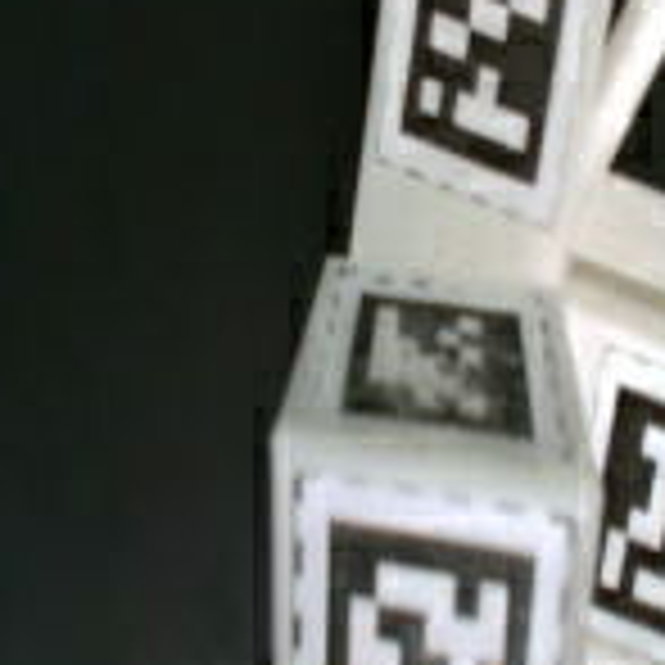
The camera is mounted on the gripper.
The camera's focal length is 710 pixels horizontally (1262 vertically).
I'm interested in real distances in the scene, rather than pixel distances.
Based on this photo, what's the distance between pixel (160, 300) and pixel (282, 305)?
3.7 cm

For pixel (612, 581) and pixel (42, 450), whose distance to the camera is larger?
pixel (42, 450)

depth check: pixel (124, 228) vs pixel (653, 350), which is farther
pixel (124, 228)

How far does the camera sit from pixel (608, 594)?
14.9 cm

i need the depth for pixel (282, 305)
21.4 cm

Compute the depth of pixel (160, 300) in camera coordinates.
21.8 cm

